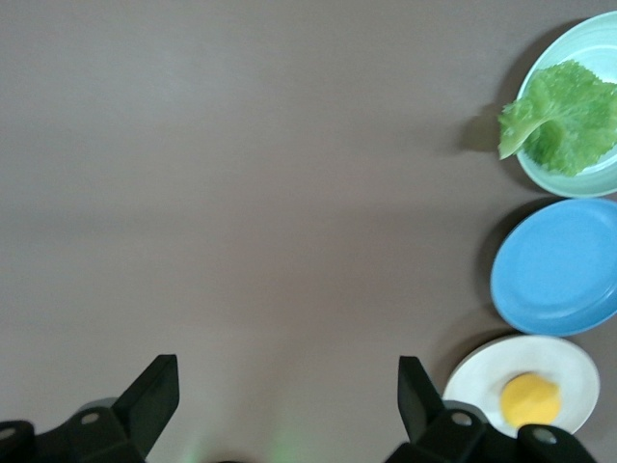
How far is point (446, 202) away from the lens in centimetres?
48.4

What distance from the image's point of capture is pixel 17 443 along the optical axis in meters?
0.09

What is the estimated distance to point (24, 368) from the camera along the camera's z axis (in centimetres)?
58.4

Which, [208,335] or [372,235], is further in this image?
[208,335]

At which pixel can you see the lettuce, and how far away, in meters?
(569, 115), 0.421 meters

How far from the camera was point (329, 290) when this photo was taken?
530mm

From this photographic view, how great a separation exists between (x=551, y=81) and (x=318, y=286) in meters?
0.37

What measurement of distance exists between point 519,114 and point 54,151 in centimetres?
56.0

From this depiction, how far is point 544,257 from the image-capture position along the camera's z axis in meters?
0.50

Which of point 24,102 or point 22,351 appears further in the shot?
point 22,351

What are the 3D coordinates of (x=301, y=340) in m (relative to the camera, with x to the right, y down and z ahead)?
(-0.015, 0.157, 0.558)

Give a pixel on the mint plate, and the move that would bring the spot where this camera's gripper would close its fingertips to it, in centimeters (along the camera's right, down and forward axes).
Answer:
[589,40], offset (31.9, -28.0, 24.9)

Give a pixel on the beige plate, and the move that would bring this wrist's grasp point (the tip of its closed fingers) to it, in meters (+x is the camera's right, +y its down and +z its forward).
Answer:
(481, 378), offset (0.268, 0.155, 0.399)

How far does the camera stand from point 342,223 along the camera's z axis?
0.49m

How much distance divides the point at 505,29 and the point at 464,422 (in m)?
0.46

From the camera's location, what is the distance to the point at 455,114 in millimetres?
449

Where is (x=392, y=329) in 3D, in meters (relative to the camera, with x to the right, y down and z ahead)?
(0.120, 0.138, 0.549)

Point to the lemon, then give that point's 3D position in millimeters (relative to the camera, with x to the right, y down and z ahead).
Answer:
[530,400], at (319, 240, 538)

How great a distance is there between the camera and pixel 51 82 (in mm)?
442

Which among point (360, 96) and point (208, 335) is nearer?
point (360, 96)

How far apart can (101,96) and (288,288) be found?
1.110ft
